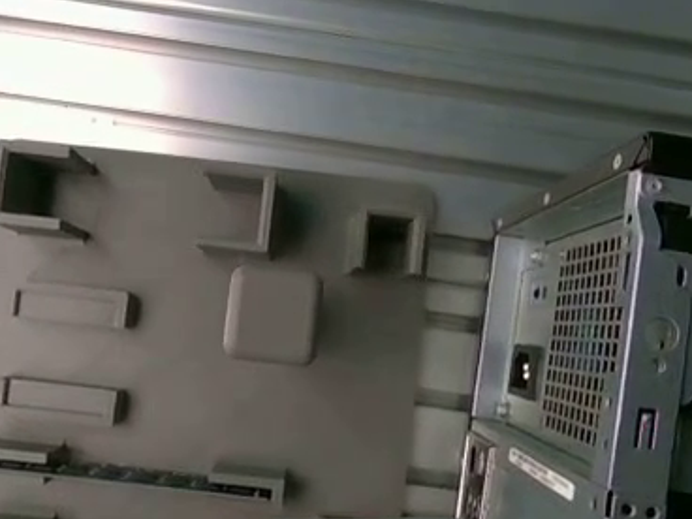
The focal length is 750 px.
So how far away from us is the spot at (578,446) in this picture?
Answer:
0.263 metres
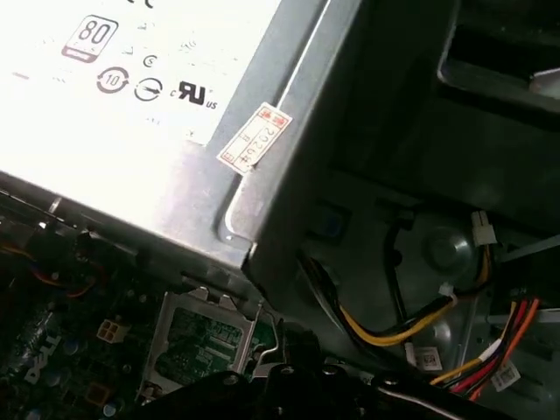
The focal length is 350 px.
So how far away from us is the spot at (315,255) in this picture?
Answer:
0.209 metres
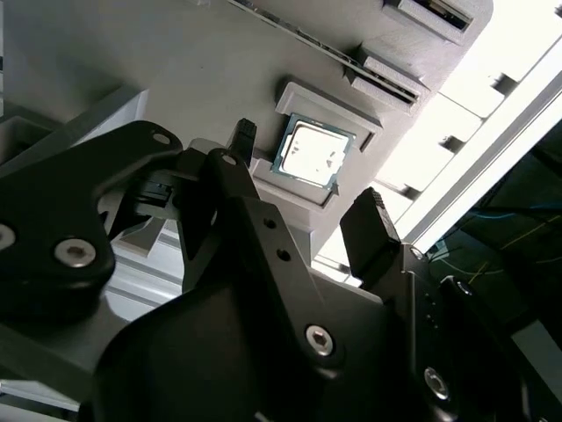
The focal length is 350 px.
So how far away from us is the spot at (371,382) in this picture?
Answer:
0.071 metres
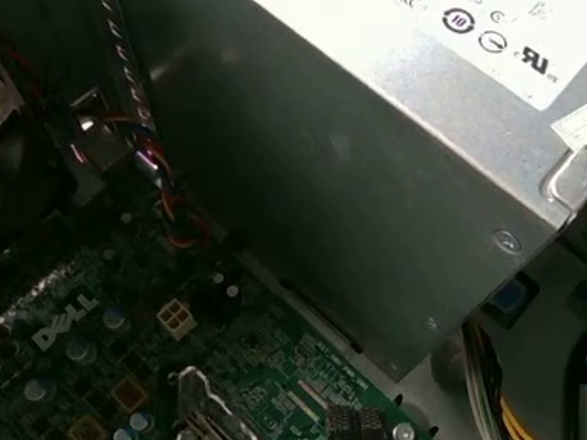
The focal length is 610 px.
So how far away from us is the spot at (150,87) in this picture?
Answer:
0.208 metres
